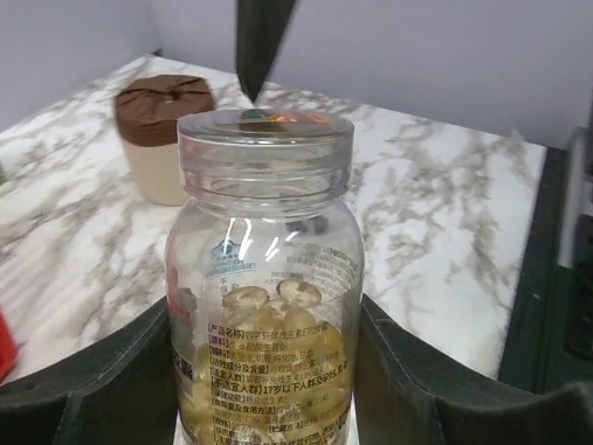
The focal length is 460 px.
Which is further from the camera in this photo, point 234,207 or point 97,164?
point 97,164

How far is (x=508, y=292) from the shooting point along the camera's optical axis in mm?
443

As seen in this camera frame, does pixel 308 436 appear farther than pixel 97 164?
No

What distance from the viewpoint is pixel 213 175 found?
92 mm

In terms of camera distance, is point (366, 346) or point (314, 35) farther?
point (314, 35)

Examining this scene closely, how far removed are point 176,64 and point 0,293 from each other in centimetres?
54.4

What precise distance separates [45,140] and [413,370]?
68.9 cm

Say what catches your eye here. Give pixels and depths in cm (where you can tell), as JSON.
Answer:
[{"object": "clear bottle", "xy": [266, 254]}, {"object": "pills", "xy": [261, 359], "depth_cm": 10.1}, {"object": "brown-lidded jar", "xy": [160, 137], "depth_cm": 47.2}]

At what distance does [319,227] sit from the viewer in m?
0.10

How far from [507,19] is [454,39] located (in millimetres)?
70

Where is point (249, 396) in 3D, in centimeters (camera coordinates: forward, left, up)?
(10.4, 1.1, -4.1)

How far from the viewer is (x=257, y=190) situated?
0.09 m

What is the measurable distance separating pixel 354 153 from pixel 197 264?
541mm

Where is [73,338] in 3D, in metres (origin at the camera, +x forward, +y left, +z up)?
(0.396, 0.199, -0.103)

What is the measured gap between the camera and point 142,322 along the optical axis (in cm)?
11.3

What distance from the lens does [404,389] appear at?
75mm

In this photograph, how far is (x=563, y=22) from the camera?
1.949 ft

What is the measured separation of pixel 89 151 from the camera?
622mm
